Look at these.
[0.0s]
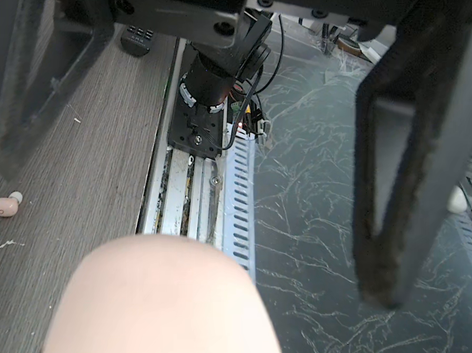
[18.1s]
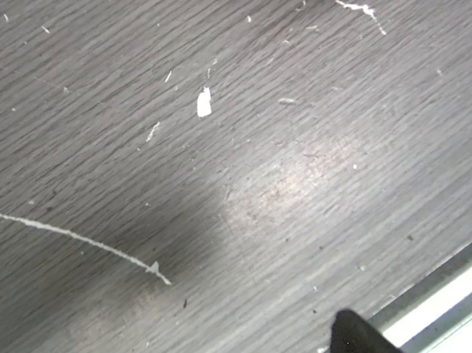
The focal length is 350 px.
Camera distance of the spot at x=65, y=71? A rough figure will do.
Around 13 centimeters.
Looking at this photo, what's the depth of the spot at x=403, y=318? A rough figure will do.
Around 19 centimeters.
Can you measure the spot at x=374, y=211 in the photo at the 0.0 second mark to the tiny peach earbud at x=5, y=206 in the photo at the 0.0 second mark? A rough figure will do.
Around 31 centimeters.
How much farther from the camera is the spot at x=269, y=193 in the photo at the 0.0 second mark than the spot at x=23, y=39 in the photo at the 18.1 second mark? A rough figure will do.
35 centimeters.
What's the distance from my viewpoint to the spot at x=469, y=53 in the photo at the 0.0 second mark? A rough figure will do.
Around 8 centimeters.
